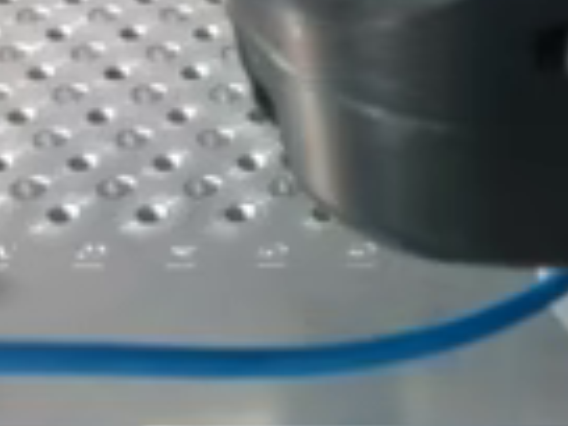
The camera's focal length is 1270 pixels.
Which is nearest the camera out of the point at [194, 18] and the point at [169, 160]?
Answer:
The point at [169, 160].
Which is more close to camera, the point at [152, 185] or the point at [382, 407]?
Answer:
The point at [382, 407].
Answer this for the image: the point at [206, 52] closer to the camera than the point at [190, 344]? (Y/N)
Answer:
N.
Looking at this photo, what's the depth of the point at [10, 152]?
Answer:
333 mm.
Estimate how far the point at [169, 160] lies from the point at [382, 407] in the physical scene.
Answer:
102 mm.
